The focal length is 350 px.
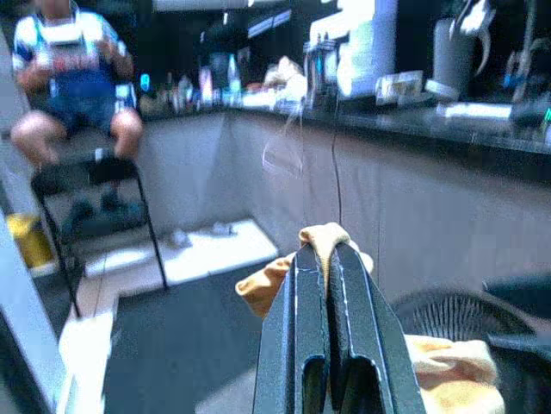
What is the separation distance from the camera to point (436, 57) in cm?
112.9

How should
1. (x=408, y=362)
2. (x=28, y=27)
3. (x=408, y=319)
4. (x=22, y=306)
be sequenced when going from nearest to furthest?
(x=408, y=362), (x=408, y=319), (x=22, y=306), (x=28, y=27)

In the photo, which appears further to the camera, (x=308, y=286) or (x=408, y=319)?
(x=408, y=319)

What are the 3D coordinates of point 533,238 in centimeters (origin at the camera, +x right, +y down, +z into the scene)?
(40.7, 5.3, 56.1)

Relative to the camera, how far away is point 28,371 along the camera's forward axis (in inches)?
33.96

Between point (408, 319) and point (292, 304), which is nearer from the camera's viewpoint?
point (292, 304)

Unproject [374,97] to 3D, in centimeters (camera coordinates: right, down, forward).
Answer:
(30.0, -34.2, 111.1)

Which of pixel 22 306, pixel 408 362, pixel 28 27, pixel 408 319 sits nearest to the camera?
pixel 408 362

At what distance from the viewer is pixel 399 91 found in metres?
1.201

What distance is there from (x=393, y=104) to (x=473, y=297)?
2.613ft

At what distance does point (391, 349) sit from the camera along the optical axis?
0.227 feet

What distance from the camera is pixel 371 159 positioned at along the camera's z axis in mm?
906

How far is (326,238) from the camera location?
0.099m

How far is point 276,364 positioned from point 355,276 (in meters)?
0.026

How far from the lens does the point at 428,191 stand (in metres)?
0.754

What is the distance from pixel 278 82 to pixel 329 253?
190.1cm

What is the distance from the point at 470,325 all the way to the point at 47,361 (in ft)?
3.393

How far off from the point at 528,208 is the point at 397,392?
622mm

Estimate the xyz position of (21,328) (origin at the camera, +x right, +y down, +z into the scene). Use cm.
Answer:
(-64.4, 30.6, 87.5)

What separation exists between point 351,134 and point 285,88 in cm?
95.3

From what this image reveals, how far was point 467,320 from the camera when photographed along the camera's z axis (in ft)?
1.822

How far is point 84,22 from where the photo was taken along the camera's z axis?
1510mm
